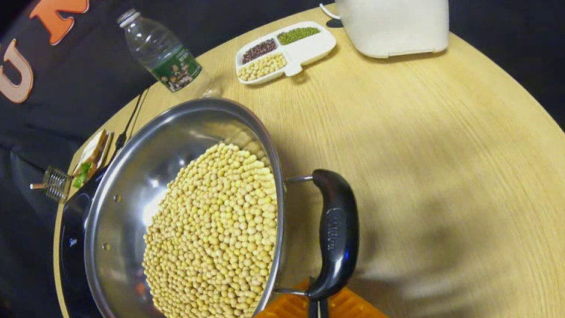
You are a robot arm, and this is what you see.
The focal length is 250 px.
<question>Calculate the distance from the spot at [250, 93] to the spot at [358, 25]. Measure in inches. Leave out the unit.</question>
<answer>6.2</answer>
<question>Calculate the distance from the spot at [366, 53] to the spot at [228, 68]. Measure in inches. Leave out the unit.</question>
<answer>9.0</answer>
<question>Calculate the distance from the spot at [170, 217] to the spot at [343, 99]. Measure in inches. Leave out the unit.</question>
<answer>8.7</answer>
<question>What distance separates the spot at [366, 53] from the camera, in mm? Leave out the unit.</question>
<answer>245</answer>
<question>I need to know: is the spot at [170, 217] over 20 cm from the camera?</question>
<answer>Yes.</answer>
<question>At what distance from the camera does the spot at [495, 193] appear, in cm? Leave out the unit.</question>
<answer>12.7</answer>
